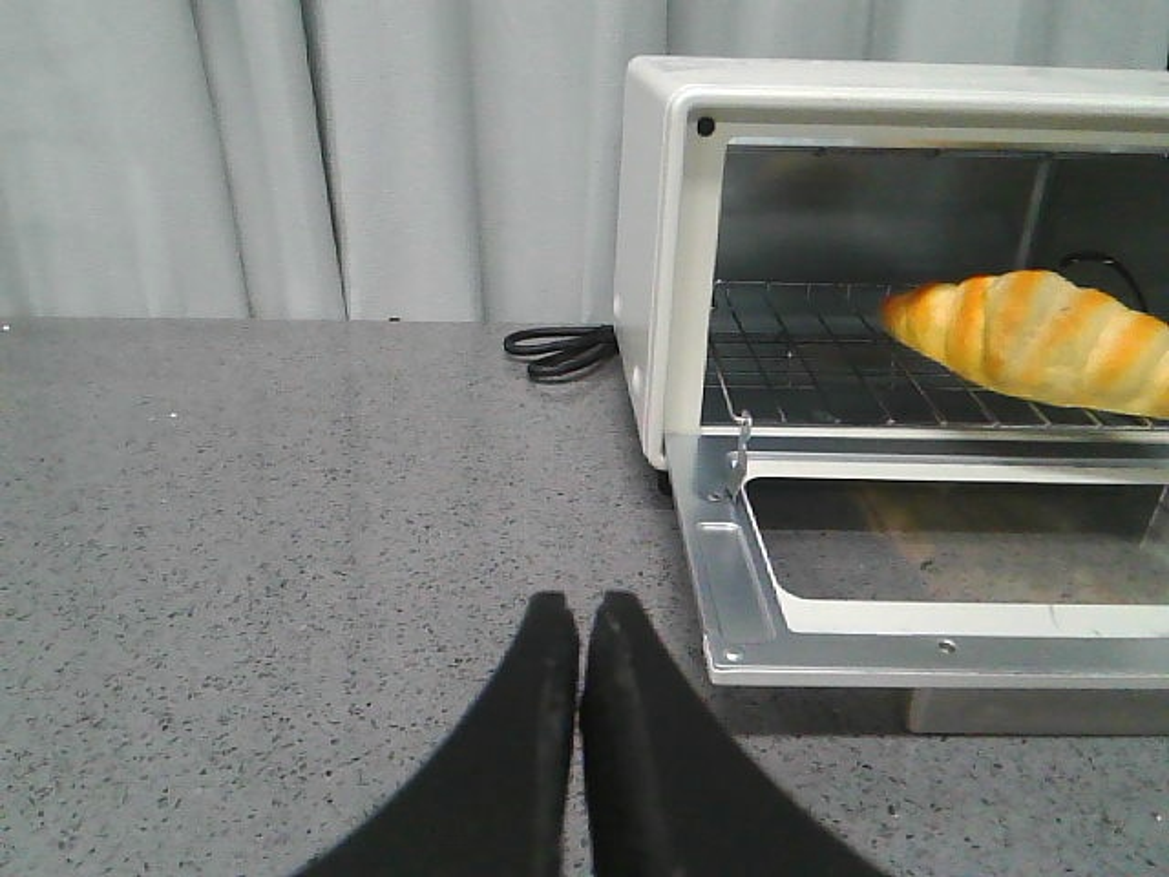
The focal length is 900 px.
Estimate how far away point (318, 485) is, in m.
0.476
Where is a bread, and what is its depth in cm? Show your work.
Location: (1032, 337)
Edges: (1017, 394), (1045, 271)
Size in the image = sqrt((1045 - 1017)^2 + (394 - 271)^2) = 126 px
Physical size ≈ 5.9 cm
Distance = focal length * physical size / size in the image = 900 * 5.9 / 126 = 42.1 cm
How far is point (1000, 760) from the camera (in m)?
0.315
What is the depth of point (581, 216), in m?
0.687
